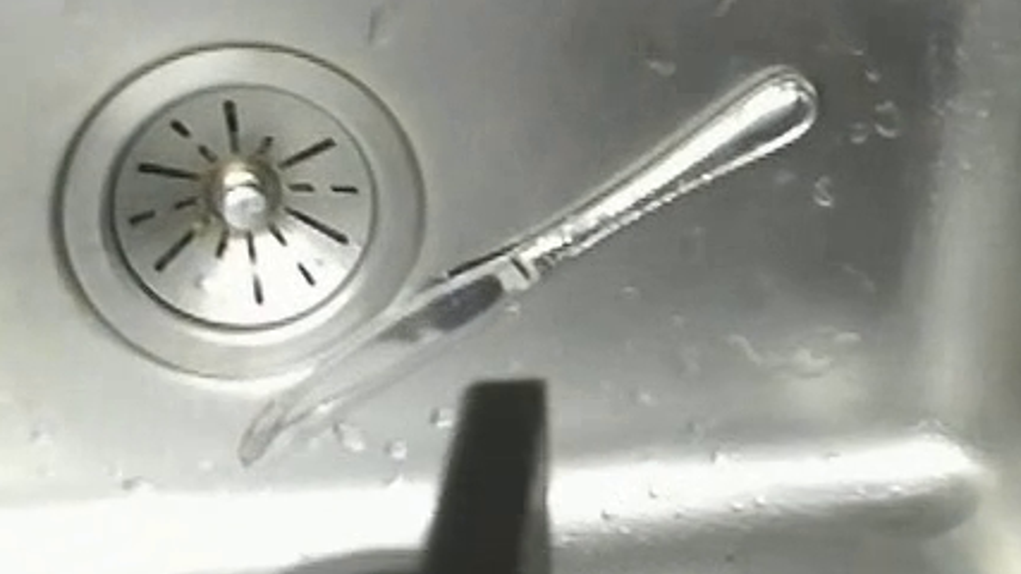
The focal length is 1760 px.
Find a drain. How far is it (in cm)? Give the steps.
Pixel: (242, 171)
Edges: (97, 308), (379, 103)
Apparent span = √((379 - 97)² + (308 - 103)²) = 349 px
Physical span ≈ 11.2 cm
Distance = focal length · physical span / apparent span = 1760 · 11.2 / 349 = 56.5 cm
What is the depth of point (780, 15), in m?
0.581
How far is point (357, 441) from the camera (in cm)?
60.4
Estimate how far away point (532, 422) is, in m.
0.150
